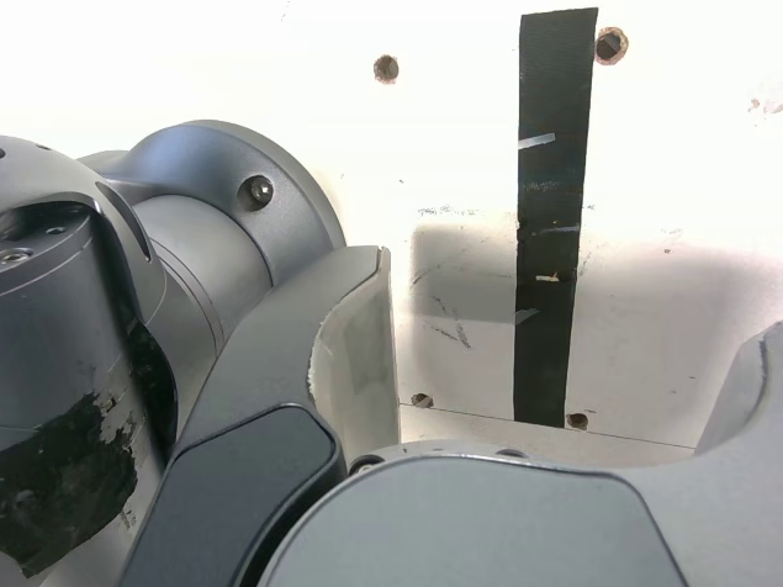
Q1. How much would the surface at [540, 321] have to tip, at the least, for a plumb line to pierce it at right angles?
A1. Approx. 1 degree.

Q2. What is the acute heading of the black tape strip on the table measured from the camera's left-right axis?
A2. Approx. 83 degrees.

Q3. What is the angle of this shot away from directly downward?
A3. Approx. 35 degrees.

